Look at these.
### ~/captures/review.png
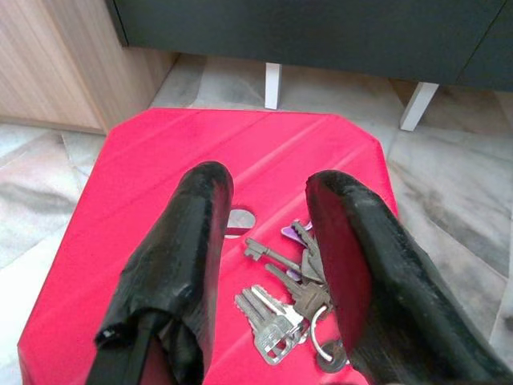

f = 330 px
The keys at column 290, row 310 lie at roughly 7.7 in from the camera.
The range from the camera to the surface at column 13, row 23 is 23.5 in.
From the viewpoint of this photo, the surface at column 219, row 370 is 7.1 in away.
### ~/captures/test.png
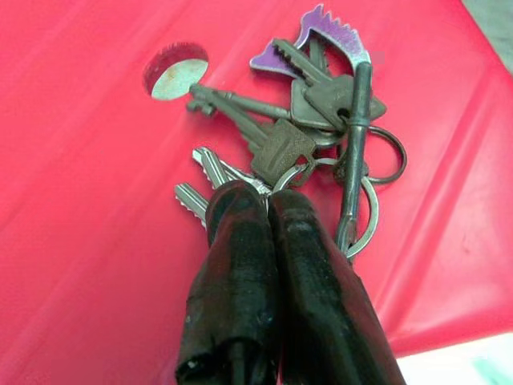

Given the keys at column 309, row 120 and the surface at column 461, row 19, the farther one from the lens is the surface at column 461, row 19.
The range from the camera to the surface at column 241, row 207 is 3.0 in.
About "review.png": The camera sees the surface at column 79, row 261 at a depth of 8.9 in.
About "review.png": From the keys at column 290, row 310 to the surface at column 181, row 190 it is 5.8 in.
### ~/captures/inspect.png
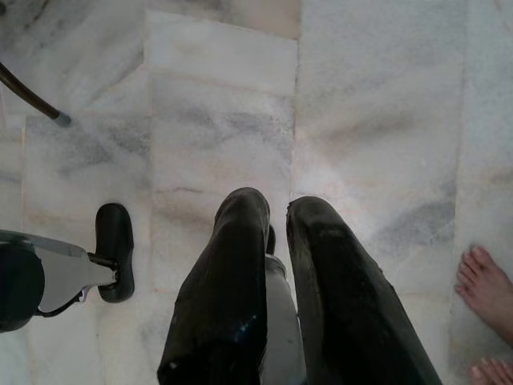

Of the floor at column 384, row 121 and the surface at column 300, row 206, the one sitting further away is the floor at column 384, row 121.
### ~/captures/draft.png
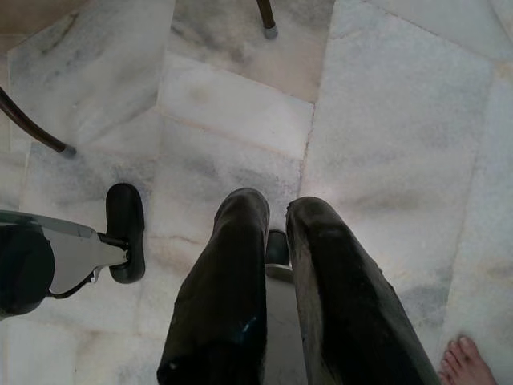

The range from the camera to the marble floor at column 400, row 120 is 24.8 in.
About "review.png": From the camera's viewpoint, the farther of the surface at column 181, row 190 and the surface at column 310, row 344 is the surface at column 310, row 344.
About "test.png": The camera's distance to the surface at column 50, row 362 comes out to 4.1 in.
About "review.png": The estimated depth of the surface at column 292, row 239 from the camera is 9.2 in.
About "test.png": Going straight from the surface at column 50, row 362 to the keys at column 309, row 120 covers 4.7 in.
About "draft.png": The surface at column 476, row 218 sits 24.9 in from the camera.
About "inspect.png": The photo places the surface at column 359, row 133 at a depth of 25.3 in.
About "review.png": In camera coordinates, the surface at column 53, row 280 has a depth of 8.6 in.
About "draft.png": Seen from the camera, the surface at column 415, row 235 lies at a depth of 25.1 in.
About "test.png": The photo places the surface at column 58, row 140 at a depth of 5.2 in.
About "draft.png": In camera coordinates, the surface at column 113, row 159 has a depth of 25.5 in.
